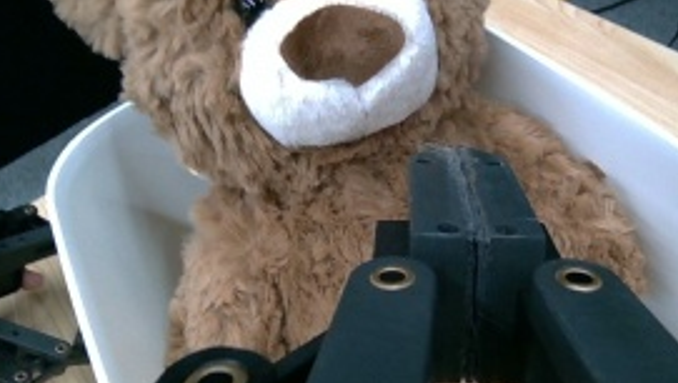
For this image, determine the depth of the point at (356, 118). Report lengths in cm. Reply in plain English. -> The point at (356, 118) is at a depth of 15.7 centimeters.
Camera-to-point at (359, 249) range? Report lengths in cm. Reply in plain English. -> The point at (359, 249) appears at a camera distance of 18.2 centimeters.
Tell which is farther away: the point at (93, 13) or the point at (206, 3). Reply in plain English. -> Of the point at (93, 13) and the point at (206, 3), the more remote from the camera is the point at (93, 13).
